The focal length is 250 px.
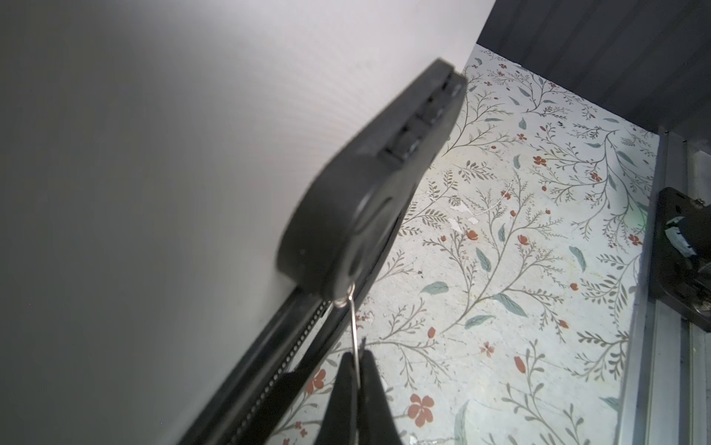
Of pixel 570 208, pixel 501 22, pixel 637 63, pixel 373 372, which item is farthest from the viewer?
pixel 501 22

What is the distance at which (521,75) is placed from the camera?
1.561ft

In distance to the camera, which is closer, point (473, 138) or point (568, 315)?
point (568, 315)

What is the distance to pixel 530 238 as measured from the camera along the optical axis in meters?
0.26

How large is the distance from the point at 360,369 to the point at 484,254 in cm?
20.3

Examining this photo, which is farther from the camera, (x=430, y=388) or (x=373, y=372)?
(x=430, y=388)

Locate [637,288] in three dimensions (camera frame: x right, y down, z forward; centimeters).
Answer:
(28.1, 6.1, 24.8)

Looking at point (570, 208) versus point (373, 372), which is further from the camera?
point (570, 208)

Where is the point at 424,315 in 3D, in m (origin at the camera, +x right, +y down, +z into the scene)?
(0.055, 0.069, 0.201)

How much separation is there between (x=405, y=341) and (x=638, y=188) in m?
0.40

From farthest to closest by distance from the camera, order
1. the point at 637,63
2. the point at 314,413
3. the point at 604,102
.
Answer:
the point at 604,102 → the point at 637,63 → the point at 314,413

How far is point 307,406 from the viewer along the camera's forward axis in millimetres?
158

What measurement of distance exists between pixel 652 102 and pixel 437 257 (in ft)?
1.85

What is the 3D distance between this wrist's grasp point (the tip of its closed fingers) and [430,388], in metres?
0.11

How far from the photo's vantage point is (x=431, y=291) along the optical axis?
0.699 ft

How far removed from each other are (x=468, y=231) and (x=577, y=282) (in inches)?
4.35

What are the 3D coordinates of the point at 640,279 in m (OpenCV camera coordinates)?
(0.292, 0.054, 0.255)

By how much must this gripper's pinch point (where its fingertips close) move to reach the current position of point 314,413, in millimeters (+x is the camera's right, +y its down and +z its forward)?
(-25, 61, 63)

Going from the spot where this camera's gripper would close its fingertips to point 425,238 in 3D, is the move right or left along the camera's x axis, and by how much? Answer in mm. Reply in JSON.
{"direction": "right", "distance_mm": 68}

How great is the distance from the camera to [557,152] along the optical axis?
35.3 cm

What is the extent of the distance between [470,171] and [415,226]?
11.7cm

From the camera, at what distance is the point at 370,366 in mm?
84

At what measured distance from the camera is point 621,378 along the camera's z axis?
0.651ft

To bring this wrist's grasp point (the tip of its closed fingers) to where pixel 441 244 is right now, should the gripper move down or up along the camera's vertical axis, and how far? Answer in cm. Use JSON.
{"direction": "up", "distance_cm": 3.1}

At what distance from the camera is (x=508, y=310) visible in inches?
8.46

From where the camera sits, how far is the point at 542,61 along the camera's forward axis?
20.58 inches

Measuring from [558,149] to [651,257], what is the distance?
0.16 metres
